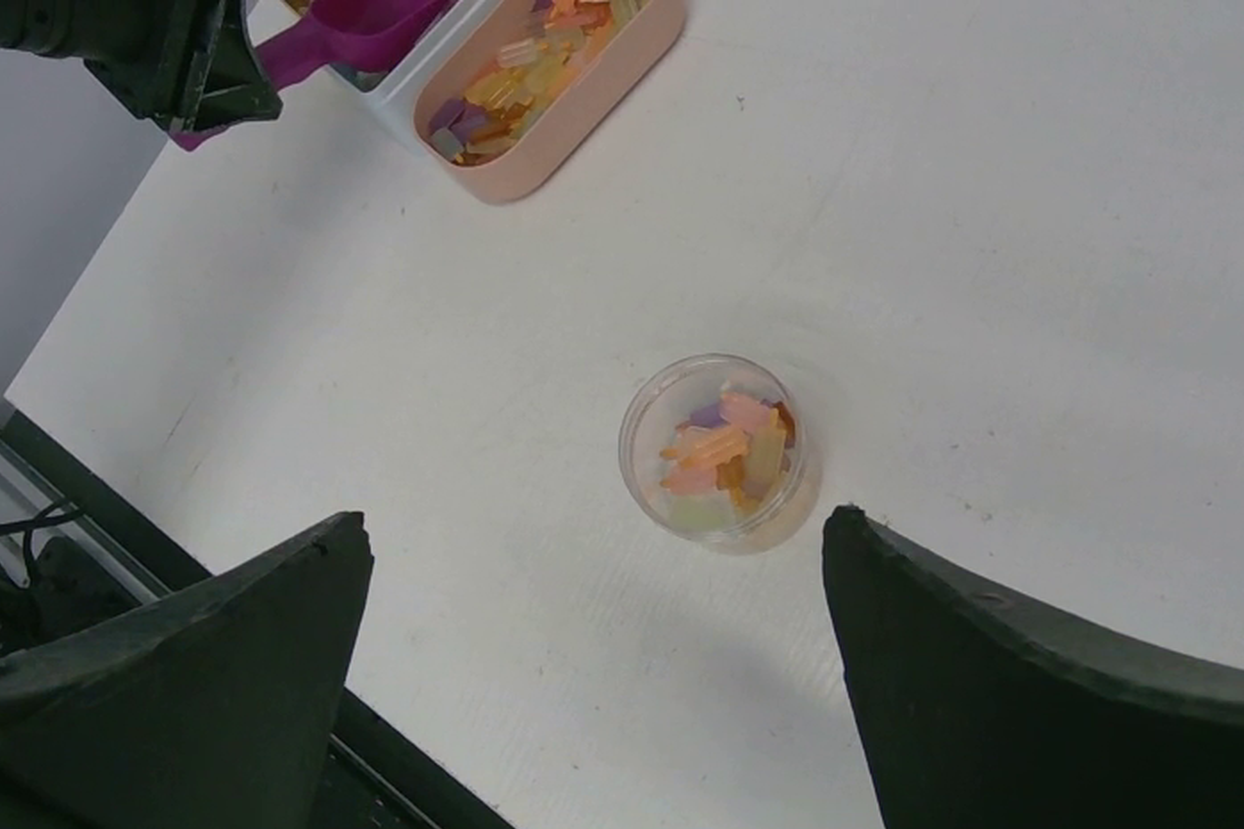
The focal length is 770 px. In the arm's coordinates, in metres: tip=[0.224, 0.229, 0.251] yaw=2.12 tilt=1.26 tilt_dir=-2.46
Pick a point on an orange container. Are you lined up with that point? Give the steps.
Orange container: at (501, 179)
Spot straight below the gripper: (782, 635)
Error right in the image ≈ -0.143 m
Error up in the image ≈ 0.274 m
Image right, in the arm's axes = (cos(yaw), sin(yaw)) = (cos(2.12), sin(2.12)) = (-0.522, 0.853)
Image up, in the arm's axes = (-sin(yaw), cos(yaw)) = (-0.853, -0.522)
Move = error right · image right + error up · image up = -0.143 · (-0.522, 0.853) + 0.274 · (-0.853, -0.522) = (-0.159, -0.265) m
Goal = tip + move = (0.224, 0.229) + (-0.159, -0.265) = (0.065, -0.036) m
Distance to move = √((-0.159)² + (-0.265)²) = 0.309 m
Lined up (within 0.02 m)? 0.309 ≥ 0.02, so no
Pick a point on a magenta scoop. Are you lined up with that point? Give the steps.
Magenta scoop: at (360, 34)
Spot straight below the gripper: (782, 635)
Error right in the image ≈ -0.213 m
Error up in the image ≈ 0.358 m
Image right, in the arm's axes = (cos(yaw), sin(yaw)) = (cos(2.12), sin(2.12)) = (-0.522, 0.853)
Image up, in the arm's axes = (-sin(yaw), cos(yaw)) = (-0.853, -0.522)
Move = error right · image right + error up · image up = -0.213 · (-0.522, 0.853) + 0.358 · (-0.853, -0.522) = (-0.194, -0.369) m
Goal = tip + move = (0.224, 0.229) + (-0.194, -0.369) = (0.030, -0.140) m
Distance to move = √((-0.194)² + (-0.369)²) = 0.417 m
Lined up (within 0.02 m)? 0.417 ≥ 0.02, so no
